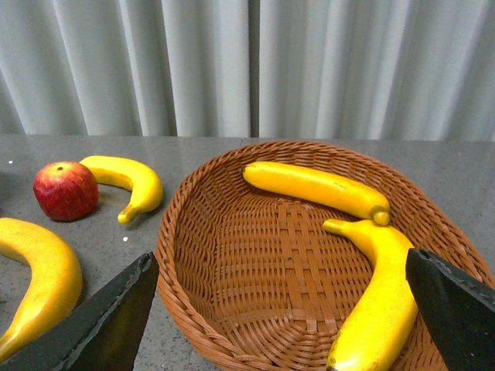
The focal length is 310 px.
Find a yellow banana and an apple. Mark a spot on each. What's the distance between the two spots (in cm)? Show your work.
Yellow banana: at (336, 191), depth ≈ 35.4 cm
Apple: at (64, 185), depth ≈ 36.2 cm
Difference across the image ≈ 31.8 cm
Depth difference = 36.2 - 35.4 = 0.8 cm
Straight-line distance = √(difference across the image² + depth difference²) = √(31.8² + 0.8²) = 31.8 cm
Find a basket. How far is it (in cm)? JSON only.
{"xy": [260, 287], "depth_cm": 27.7}
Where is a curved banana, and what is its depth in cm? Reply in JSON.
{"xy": [56, 286], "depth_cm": 24.8}
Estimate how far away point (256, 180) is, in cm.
39.1
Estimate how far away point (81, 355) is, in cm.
6.1
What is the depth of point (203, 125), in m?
0.653
